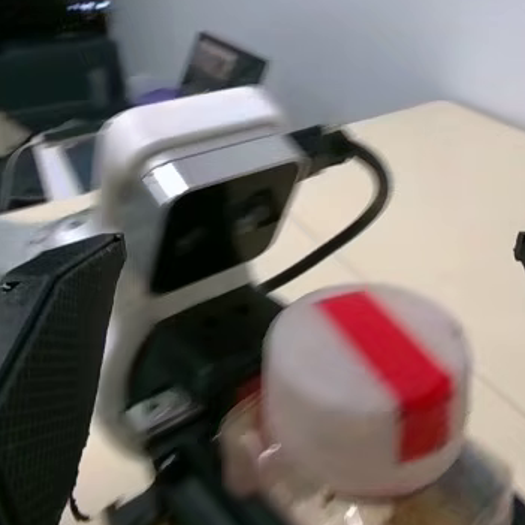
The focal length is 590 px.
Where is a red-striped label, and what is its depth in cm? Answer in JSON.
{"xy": [421, 383], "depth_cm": 9.8}
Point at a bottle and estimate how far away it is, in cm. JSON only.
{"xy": [350, 441], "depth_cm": 9.6}
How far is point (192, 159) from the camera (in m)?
0.137
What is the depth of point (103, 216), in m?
0.155
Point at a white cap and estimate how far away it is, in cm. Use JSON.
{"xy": [367, 368], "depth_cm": 10.0}
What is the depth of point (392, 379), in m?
0.098
